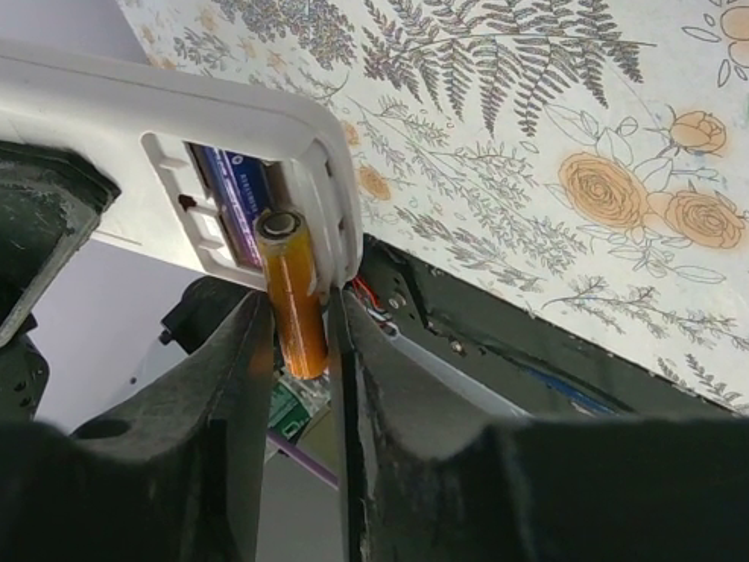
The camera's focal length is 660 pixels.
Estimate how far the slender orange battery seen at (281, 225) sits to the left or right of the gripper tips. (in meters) Left: 0.003 m.
